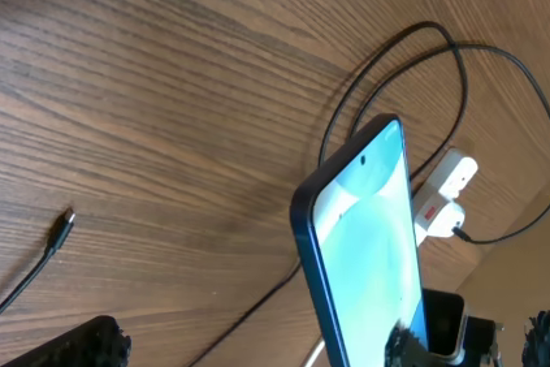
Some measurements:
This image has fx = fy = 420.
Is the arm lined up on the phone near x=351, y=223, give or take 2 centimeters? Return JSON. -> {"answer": true}
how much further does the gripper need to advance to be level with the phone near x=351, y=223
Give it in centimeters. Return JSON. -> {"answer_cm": 5.1}
